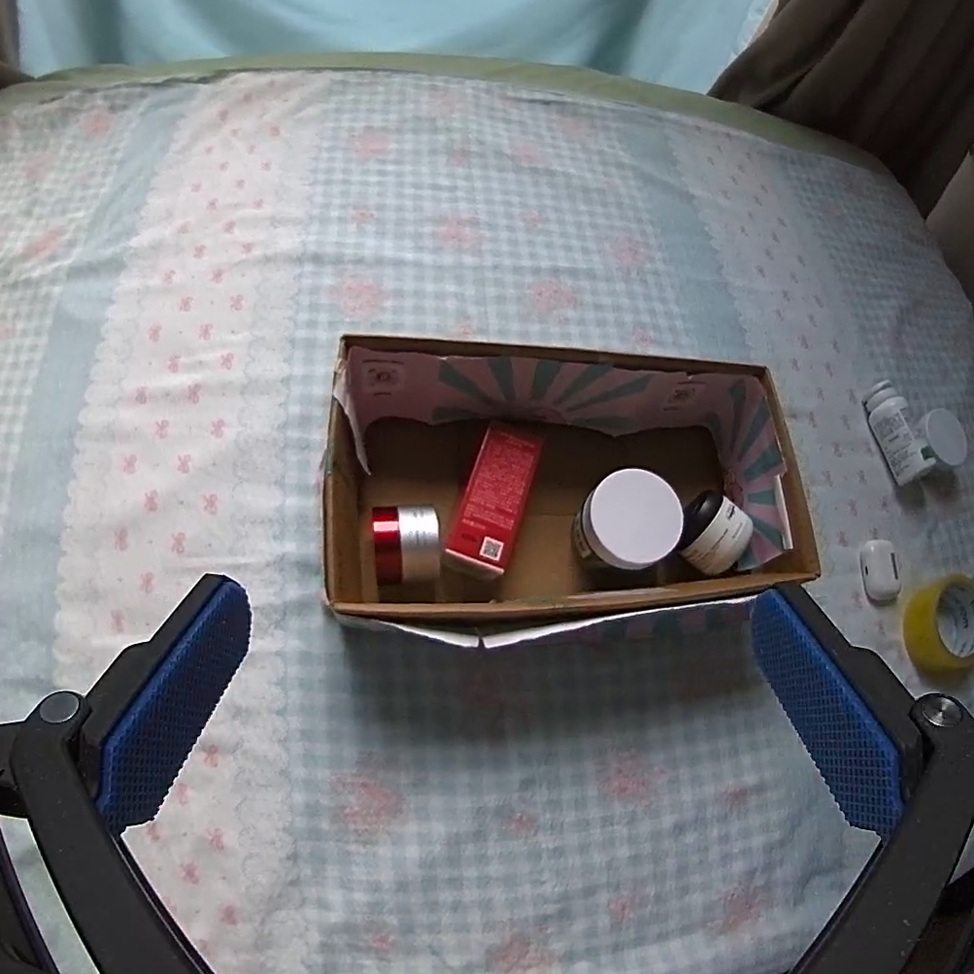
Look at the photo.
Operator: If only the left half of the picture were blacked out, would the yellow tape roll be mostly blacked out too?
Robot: no
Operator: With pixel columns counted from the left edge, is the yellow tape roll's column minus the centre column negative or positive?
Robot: positive
